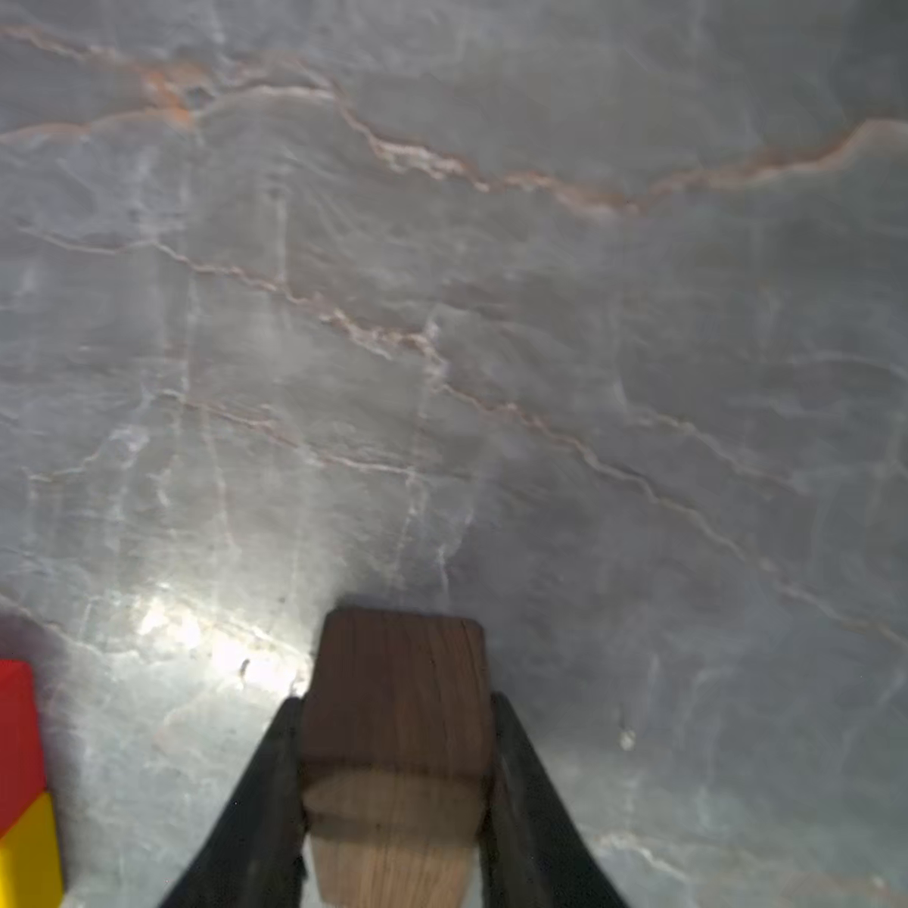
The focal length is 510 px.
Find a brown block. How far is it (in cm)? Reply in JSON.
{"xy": [399, 707], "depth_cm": 8.1}
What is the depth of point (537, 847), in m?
0.062
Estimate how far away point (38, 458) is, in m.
0.098
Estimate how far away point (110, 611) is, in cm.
10.2
